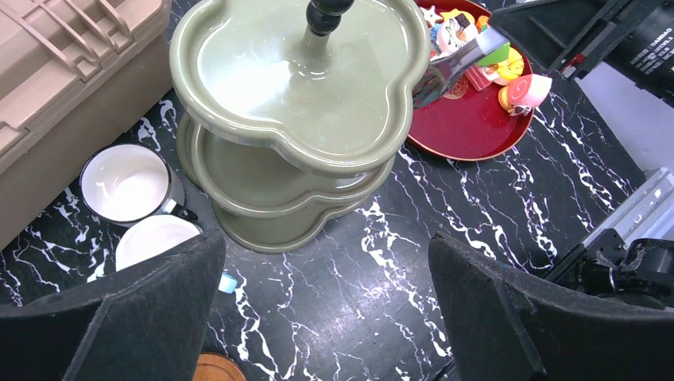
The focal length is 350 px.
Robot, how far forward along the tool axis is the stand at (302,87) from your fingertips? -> around 14 centimetres
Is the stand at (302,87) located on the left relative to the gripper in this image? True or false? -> true
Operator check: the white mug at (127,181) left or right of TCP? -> left
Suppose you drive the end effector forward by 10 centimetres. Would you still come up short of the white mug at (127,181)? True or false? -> true
